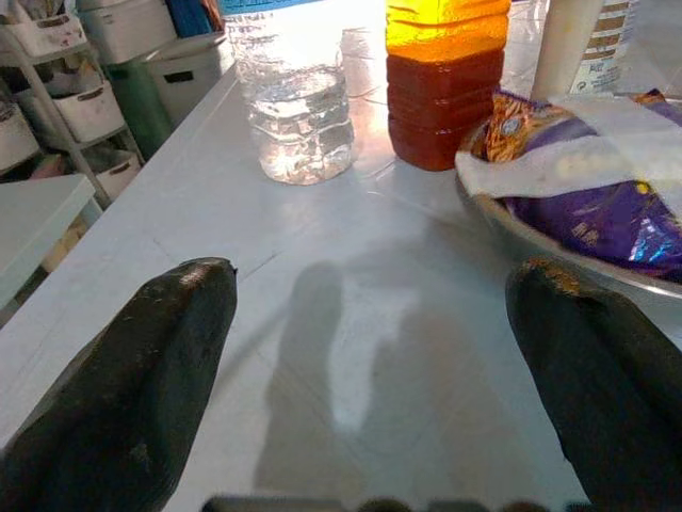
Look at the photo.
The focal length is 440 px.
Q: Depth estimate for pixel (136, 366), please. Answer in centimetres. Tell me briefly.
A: I'd estimate 6.0 centimeters.
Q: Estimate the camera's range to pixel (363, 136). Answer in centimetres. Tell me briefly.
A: Approximately 31.0 centimeters.
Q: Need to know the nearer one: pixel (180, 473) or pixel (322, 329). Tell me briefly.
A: Pixel (180, 473), it seems.
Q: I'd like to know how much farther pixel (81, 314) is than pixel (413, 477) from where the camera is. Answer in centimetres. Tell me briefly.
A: That's about 7.3 centimeters.
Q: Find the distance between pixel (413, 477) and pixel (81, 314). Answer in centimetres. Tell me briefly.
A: Close to 16.0 centimeters.
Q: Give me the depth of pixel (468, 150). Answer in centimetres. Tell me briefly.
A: Roughly 19.1 centimeters.
